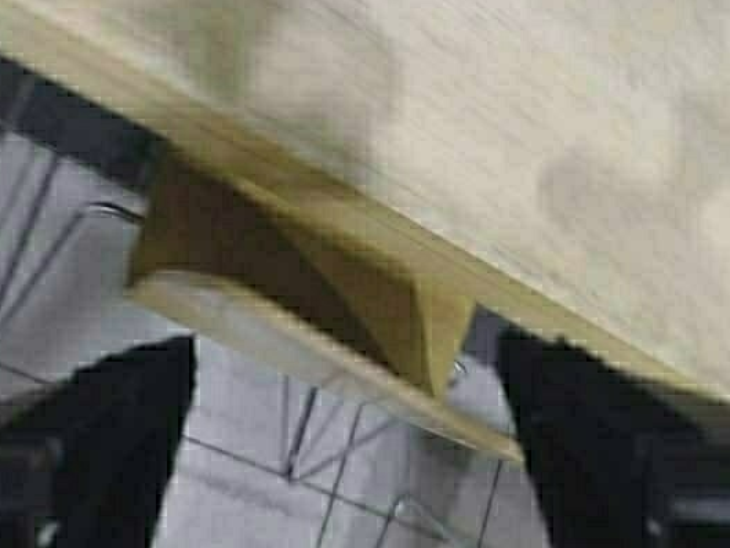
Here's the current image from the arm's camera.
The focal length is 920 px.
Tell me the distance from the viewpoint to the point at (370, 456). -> Somewhere near 127.2 cm.
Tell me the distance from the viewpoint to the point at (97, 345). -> Somewhere near 111.1 cm.
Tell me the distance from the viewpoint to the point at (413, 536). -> Somewhere near 128.7 cm.
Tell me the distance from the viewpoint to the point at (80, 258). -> Somewhere near 111.7 cm.
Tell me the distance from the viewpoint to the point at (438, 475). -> Somewhere near 132.5 cm.
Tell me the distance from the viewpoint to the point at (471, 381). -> Somewhere near 136.8 cm.
